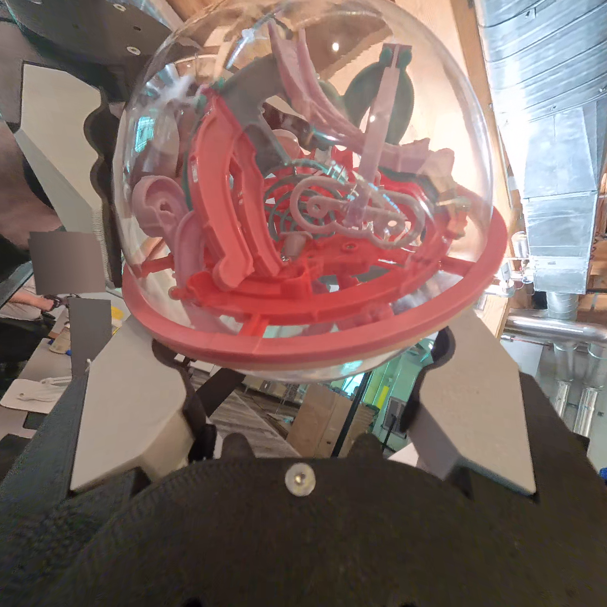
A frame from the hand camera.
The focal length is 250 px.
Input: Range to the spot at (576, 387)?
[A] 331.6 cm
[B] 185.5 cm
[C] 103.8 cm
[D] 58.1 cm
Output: [A] 331.6 cm
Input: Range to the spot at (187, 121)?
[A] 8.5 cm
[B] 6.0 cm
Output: [A] 8.5 cm
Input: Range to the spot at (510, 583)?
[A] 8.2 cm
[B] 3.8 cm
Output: [B] 3.8 cm
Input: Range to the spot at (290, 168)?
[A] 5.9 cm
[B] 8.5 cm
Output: [B] 8.5 cm
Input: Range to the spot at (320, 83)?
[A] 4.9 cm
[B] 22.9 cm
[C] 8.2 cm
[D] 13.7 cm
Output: [C] 8.2 cm
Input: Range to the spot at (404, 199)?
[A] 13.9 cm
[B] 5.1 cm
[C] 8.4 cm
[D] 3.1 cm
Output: [C] 8.4 cm
